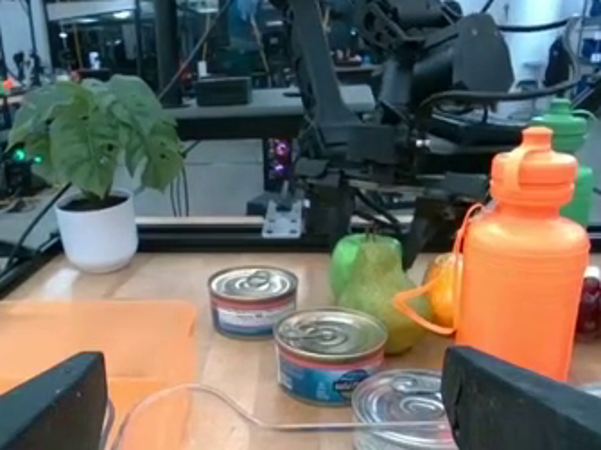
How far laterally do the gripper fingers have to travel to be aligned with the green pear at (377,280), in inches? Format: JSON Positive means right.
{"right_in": 4.6}
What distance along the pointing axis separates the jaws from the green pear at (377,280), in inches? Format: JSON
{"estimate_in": 13.5}
